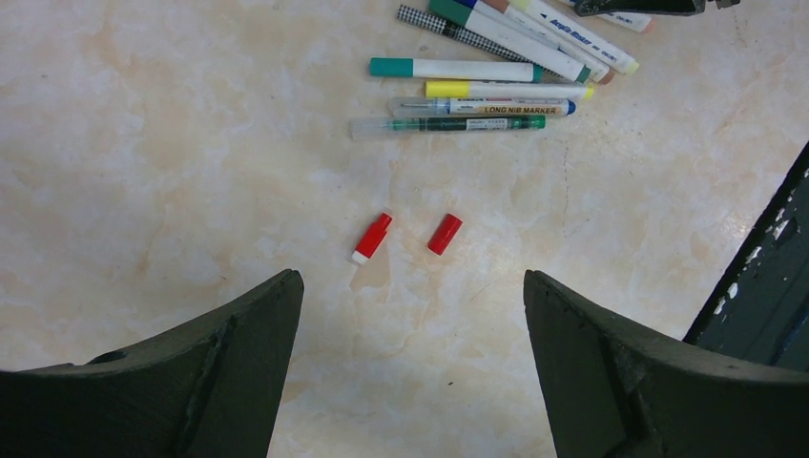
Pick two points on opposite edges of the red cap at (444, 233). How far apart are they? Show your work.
Real size ≈ 2.9 cm
Edge pixels: (433, 251), (455, 217)
Size in the image = sqrt((455 - 433)^2 + (251 - 217)^2) = 40 px
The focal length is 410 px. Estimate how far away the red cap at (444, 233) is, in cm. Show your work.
Distance = focal length * real size / size in the image = 410 * 2.9 / 40 = 29.7 cm
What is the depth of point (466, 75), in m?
0.292
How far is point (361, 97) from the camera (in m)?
0.301
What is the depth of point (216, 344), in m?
0.086
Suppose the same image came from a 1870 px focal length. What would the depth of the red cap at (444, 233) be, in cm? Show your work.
Distance = focal length * real size / size in the image = 1870 * 2.9 / 40 = 135.6 cm
